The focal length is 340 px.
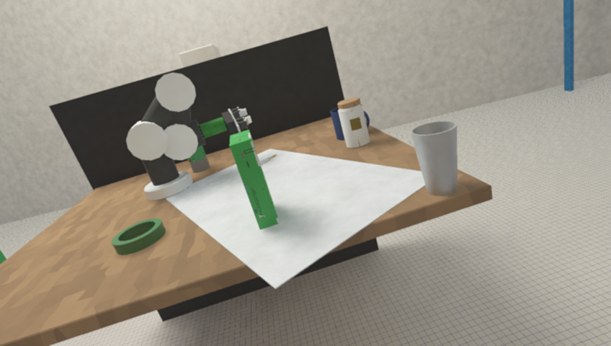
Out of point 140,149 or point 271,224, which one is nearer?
point 271,224

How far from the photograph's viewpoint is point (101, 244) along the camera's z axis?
2.500 feet

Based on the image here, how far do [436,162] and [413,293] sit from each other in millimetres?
931

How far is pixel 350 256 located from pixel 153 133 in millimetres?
1063

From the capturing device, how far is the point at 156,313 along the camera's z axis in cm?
161.9

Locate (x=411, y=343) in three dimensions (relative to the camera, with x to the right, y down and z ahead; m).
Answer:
(0.345, 0.557, 1.104)

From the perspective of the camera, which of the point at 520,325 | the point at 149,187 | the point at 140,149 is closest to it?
the point at 140,149

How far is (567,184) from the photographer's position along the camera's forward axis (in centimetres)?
170.1

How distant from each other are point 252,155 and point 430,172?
0.294 metres

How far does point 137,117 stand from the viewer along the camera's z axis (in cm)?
127.3

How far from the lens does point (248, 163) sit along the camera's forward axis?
1.884 feet

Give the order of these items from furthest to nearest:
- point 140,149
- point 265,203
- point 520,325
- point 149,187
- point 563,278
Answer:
point 563,278 > point 520,325 > point 149,187 > point 140,149 > point 265,203

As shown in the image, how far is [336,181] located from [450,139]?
27.5cm

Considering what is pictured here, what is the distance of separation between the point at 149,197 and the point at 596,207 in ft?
5.893

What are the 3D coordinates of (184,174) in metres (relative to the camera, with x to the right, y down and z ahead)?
(-0.362, 0.003, 1.007)

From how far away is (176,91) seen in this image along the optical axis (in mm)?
905

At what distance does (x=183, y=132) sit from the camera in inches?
37.43

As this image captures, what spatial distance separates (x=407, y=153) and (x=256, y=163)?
0.377 metres

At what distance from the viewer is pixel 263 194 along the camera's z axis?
0.595 meters

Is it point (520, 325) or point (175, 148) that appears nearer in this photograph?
point (175, 148)

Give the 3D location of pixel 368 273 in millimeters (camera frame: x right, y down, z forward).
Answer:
(276, 440, 1478)

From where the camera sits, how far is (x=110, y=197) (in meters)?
1.138

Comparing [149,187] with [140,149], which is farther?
[149,187]
